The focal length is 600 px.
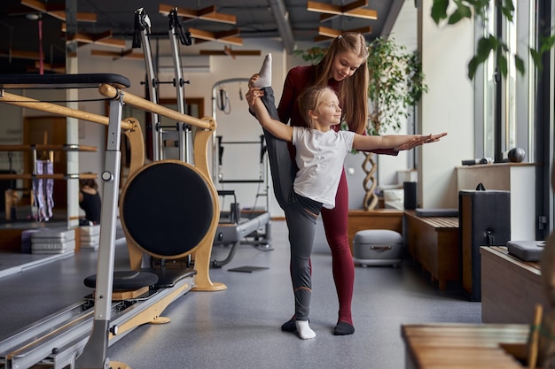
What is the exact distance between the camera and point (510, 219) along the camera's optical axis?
3.24 metres

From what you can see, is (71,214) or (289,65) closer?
(71,214)

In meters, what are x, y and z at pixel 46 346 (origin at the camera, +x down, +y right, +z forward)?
(0.50, -0.71, 1.85)

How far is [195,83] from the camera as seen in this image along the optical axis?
35.6ft

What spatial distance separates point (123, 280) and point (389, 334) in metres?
1.18

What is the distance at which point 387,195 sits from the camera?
7.96 metres

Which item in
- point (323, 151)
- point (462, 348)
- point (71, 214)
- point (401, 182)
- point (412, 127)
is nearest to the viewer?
point (462, 348)

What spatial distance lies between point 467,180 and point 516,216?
42.9 inches

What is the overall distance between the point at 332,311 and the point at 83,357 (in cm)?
151

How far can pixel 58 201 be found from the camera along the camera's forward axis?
6777mm

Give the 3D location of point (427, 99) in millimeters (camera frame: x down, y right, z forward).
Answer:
(-710, 1253, 5012)

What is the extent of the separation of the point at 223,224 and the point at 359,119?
2.31 m

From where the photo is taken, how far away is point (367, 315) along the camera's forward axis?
2.92 meters

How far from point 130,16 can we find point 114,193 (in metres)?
8.29

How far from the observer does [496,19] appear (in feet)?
14.3

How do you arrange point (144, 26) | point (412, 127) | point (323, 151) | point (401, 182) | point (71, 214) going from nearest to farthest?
point (323, 151)
point (144, 26)
point (71, 214)
point (412, 127)
point (401, 182)

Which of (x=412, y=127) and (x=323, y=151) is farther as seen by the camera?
(x=412, y=127)

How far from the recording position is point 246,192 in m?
10.8

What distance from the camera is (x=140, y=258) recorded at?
3432mm

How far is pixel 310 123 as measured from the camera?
249cm

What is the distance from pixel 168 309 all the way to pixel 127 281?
0.53 meters

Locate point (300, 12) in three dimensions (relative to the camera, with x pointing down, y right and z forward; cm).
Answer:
(-271, 37, 946)

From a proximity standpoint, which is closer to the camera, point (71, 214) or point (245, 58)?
point (71, 214)
